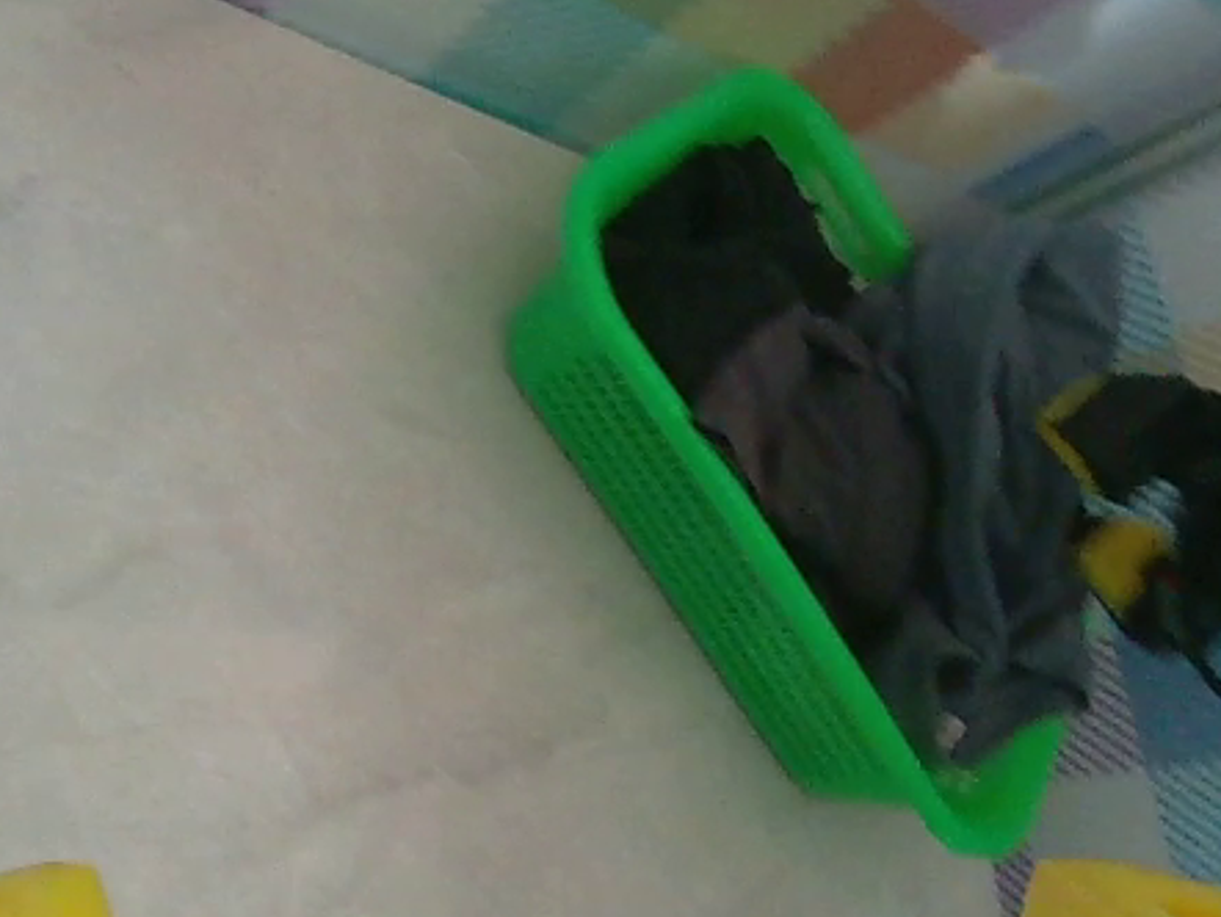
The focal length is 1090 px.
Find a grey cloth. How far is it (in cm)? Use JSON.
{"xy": [1004, 313], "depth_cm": 52.5}
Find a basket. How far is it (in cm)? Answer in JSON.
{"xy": [587, 374], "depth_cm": 47.1}
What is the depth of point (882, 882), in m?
0.596
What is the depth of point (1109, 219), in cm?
72.7
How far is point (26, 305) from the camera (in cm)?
37.7
